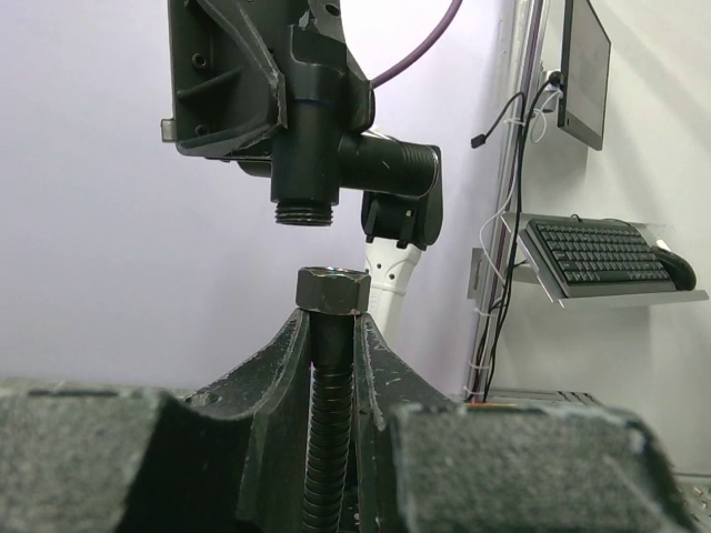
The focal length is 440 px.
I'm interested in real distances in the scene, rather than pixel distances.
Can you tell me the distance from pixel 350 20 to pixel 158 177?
45.0 centimetres

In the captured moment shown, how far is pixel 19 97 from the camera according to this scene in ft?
2.474

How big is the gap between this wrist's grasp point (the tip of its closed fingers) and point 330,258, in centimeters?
68.5

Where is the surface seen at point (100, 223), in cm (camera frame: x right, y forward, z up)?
(-47.1, 80.1, 8.5)

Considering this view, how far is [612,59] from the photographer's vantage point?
2.854 feet

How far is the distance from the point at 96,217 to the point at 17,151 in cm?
17.3

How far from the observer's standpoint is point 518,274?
845mm

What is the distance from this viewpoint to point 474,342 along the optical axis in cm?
85.7

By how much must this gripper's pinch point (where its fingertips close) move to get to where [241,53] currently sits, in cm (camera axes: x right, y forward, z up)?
(-3.5, 0.7, 9.6)

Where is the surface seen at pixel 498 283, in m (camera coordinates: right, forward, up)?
(0.272, 0.819, -0.027)

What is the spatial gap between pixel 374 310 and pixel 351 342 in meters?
0.405

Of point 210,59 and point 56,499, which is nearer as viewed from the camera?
point 56,499

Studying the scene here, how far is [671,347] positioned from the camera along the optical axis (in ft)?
3.245

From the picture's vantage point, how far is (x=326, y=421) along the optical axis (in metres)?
0.138

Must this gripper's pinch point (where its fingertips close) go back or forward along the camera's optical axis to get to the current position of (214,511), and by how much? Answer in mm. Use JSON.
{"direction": "back", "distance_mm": 98}

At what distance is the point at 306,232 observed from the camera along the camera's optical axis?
82.1 centimetres

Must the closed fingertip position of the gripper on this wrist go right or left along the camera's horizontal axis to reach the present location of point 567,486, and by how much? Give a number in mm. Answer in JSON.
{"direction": "right", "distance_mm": 21}

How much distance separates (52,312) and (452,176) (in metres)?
0.814

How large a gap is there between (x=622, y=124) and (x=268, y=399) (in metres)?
1.050

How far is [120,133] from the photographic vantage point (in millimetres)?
773

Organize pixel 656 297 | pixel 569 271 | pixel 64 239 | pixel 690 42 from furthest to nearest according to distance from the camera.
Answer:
1. pixel 690 42
2. pixel 64 239
3. pixel 656 297
4. pixel 569 271

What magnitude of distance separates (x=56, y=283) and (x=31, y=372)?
7.54 inches

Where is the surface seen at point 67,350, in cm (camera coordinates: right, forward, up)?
(-56.1, 84.3, -15.9)

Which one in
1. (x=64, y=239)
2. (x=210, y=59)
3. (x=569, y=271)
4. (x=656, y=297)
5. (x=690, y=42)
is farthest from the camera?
(x=690, y=42)

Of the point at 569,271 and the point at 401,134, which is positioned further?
the point at 401,134

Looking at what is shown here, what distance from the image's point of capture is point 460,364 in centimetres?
90.1

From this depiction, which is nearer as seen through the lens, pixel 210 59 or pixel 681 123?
pixel 210 59
